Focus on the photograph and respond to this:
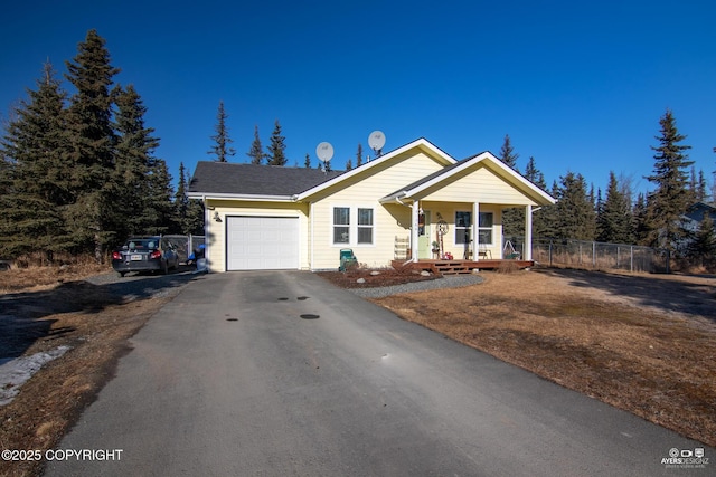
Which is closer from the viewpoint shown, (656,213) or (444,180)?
(444,180)

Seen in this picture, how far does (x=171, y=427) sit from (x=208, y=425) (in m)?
0.29

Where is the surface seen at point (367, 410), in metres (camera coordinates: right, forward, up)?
(0.09, 3.38, -1.59)

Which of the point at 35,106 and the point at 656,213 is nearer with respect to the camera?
the point at 35,106

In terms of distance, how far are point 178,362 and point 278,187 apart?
11.9 metres

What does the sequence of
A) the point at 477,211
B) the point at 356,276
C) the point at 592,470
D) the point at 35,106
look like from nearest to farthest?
the point at 592,470, the point at 356,276, the point at 477,211, the point at 35,106

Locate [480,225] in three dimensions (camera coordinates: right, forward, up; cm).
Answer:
(539, 1608, 59)

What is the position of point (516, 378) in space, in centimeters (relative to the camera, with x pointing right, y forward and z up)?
(179, 414, -158)

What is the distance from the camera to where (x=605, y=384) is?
3.92 metres

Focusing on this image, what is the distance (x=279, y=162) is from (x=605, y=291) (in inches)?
1493

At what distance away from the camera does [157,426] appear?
10.0ft

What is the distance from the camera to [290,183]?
54.3ft

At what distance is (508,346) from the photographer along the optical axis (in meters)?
5.26

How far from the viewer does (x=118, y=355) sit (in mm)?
4766

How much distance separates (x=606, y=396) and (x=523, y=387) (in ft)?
2.52

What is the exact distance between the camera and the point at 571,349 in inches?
201

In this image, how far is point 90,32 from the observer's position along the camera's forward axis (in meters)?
18.4

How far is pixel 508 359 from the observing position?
188 inches

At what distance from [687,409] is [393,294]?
6630 millimetres

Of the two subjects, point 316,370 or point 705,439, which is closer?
point 705,439

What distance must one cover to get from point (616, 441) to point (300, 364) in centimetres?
323

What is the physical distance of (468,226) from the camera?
52.6 ft

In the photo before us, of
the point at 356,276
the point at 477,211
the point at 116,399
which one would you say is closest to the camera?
the point at 116,399
